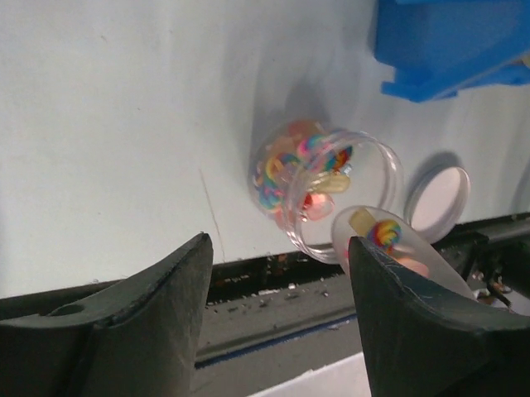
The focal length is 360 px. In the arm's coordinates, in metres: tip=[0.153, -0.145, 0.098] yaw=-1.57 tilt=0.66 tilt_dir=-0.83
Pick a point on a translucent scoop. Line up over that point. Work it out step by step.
Translucent scoop: pixel (369, 222)
Where the gripper would land: (201, 169)
Error right in the image ≈ 0.079 m
Error up in the image ≈ -0.026 m
Image right, in the arm's axes = (cos(yaw), sin(yaw)) = (cos(-1.57), sin(-1.57)) = (0.001, -1.000)
Image up, in the arm's axes = (-sin(yaw), cos(yaw)) = (1.000, 0.001)
Move = error right × image right + error up × image up = 0.079 × (0.001, -1.000) + (-0.026) × (1.000, 0.001) = (-0.026, -0.079) m
New position = tip + move = (0.153, -0.145) + (-0.026, -0.079) = (0.127, -0.224) m
Length of the move = √((-0.026)² + (-0.079)²) = 0.083 m
Lined up before moving (within 0.02 m)? 0.083 ≥ 0.02, so no
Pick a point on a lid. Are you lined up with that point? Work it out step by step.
Lid: pixel (437, 198)
Where the gripper would land: (201, 169)
Error right in the image ≈ 0.245 m
Error up in the image ≈ -0.079 m
Image right, in the arm's axes = (cos(yaw), sin(yaw)) = (cos(-1.57), sin(-1.57)) = (0.001, -1.000)
Image up, in the arm's axes = (-sin(yaw), cos(yaw)) = (1.000, 0.001)
Move = error right × image right + error up × image up = 0.245 × (0.001, -1.000) + (-0.079) × (1.000, 0.001) = (-0.079, -0.245) m
New position = tip + move = (0.153, -0.145) + (-0.079, -0.245) = (0.074, -0.390) m
Length of the move = √((-0.079)² + (-0.245)²) = 0.257 m
Lined up (within 0.02 m)? 0.257 ≥ 0.02, so no
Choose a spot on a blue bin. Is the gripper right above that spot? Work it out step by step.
Blue bin: pixel (452, 43)
Where the gripper would land: (201, 169)
Error right in the image ≈ 0.126 m
Error up in the image ≈ 0.074 m
Image right, in the arm's axes = (cos(yaw), sin(yaw)) = (cos(-1.57), sin(-1.57)) = (0.001, -1.000)
Image up, in the arm's axes = (-sin(yaw), cos(yaw)) = (1.000, 0.001)
Move = error right × image right + error up × image up = 0.126 × (0.001, -1.000) + 0.074 × (1.000, 0.001) = (0.074, -0.126) m
New position = tip + move = (0.153, -0.145) + (0.074, -0.126) = (0.227, -0.271) m
Length of the move = √(0.074² + (-0.126)²) = 0.146 m
Lined up (within 0.02 m)? 0.146 ≥ 0.02, so no
